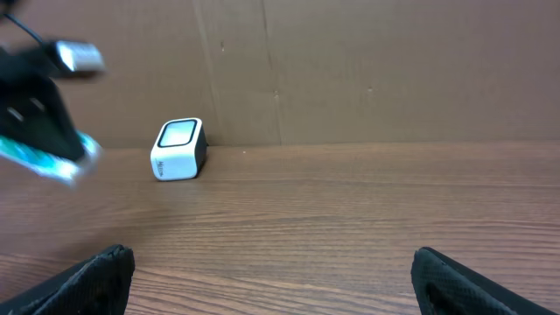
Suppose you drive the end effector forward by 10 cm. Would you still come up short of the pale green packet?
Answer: Yes
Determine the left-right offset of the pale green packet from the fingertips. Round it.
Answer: About 21 cm left, I think.
